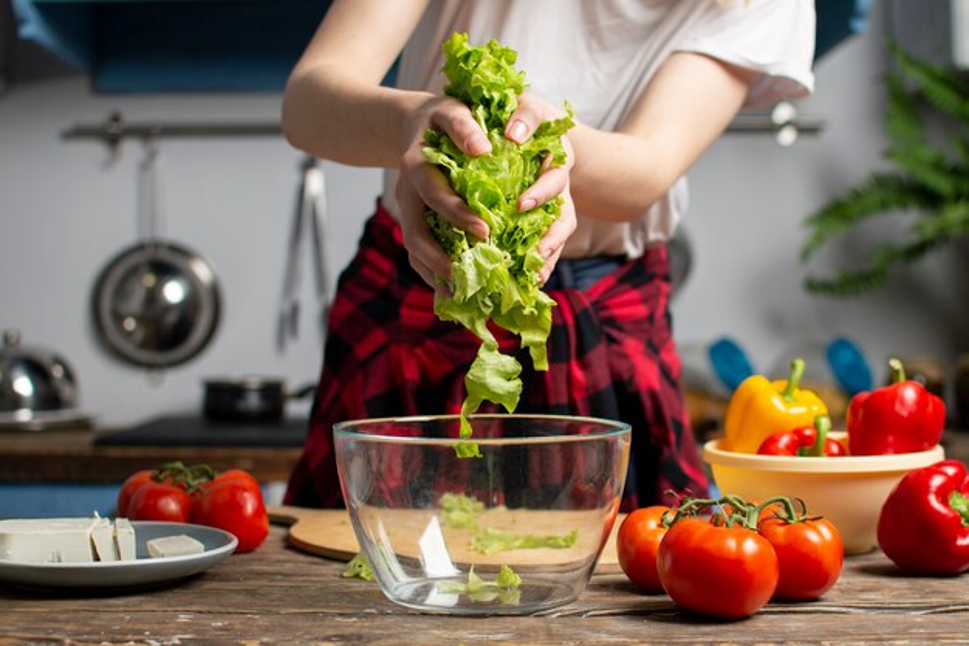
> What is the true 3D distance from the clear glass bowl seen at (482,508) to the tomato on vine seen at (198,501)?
0.40 meters
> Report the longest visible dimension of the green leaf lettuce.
0.31 meters
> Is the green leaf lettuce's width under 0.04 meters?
nope
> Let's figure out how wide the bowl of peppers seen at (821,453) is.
0.20 meters
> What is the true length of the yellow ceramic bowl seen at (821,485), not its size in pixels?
0.19 meters
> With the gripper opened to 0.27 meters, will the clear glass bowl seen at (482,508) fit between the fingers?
yep
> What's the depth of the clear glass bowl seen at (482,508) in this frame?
1.44 meters
